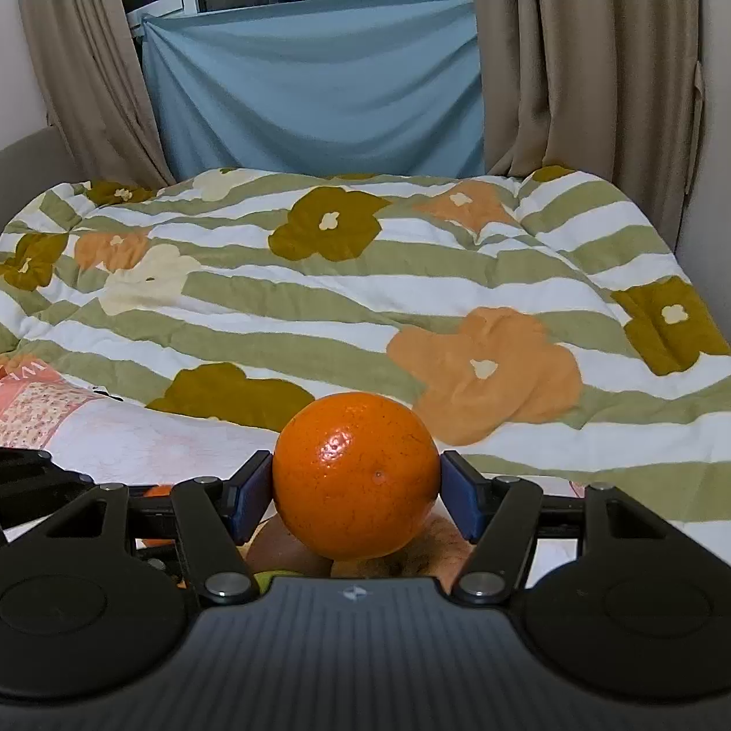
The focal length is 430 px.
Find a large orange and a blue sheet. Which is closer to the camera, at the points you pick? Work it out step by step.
Large orange: at (354, 461), depth ≈ 12.3 cm
Blue sheet: at (313, 87), depth ≈ 119.5 cm
Compare the depths: 12.3 < 119.5
Closer: large orange
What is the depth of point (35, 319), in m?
0.848
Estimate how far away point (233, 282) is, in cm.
79.4
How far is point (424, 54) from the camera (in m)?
1.052
